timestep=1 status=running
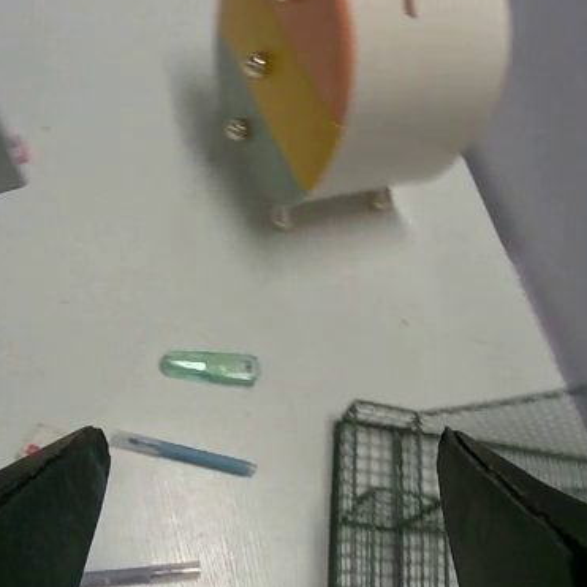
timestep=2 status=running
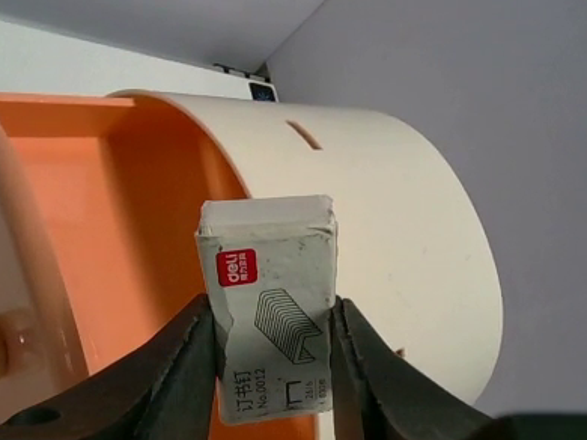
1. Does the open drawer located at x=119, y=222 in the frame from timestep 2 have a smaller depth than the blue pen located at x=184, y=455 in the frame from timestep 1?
yes
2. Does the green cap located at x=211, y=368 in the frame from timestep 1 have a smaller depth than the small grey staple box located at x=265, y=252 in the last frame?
no
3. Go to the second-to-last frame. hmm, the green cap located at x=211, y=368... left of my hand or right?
left
